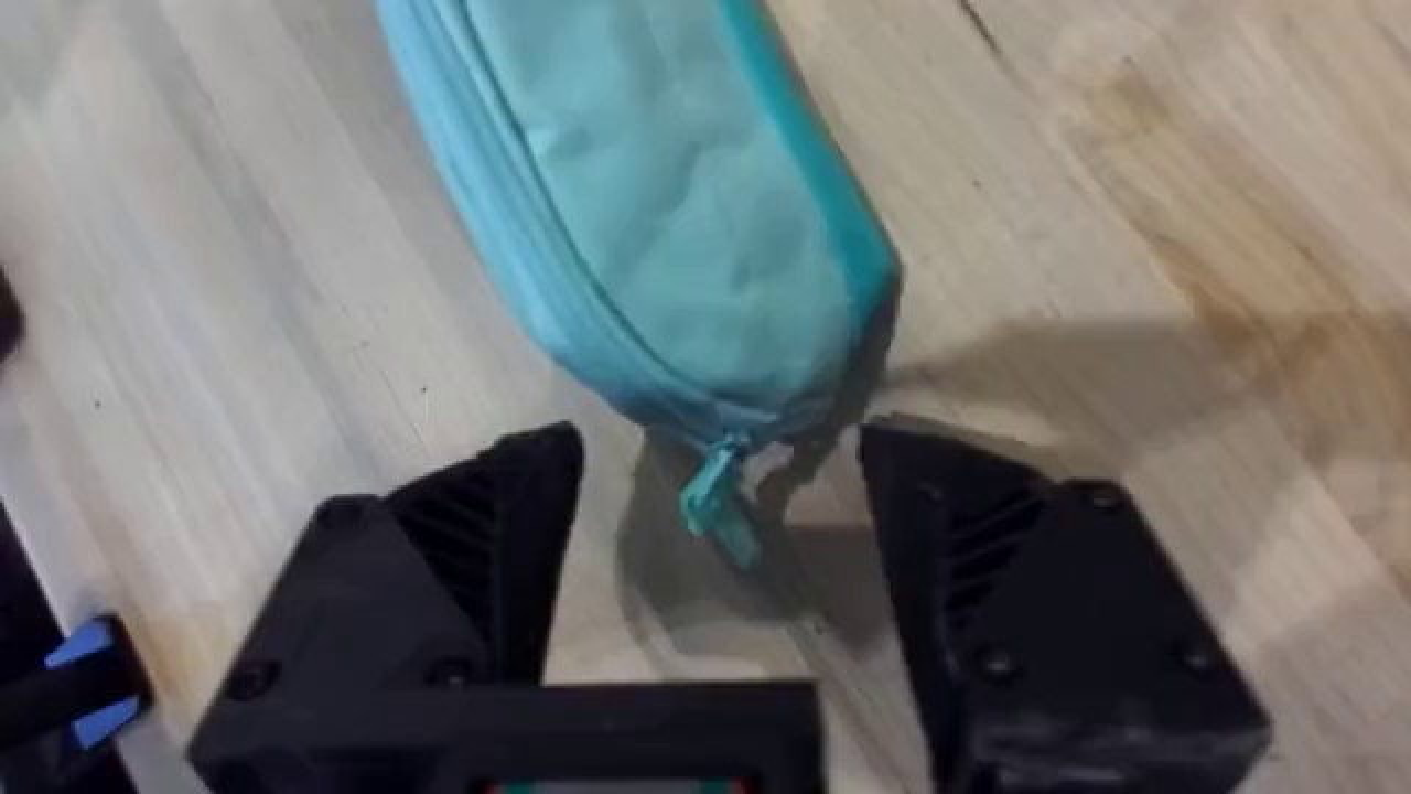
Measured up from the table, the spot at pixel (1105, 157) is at 0mm.
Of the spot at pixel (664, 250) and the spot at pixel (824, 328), the spot at pixel (664, 250) is higher.
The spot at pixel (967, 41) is 0mm above the table.
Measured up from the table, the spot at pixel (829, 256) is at 32mm.
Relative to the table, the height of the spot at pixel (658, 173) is 70mm.
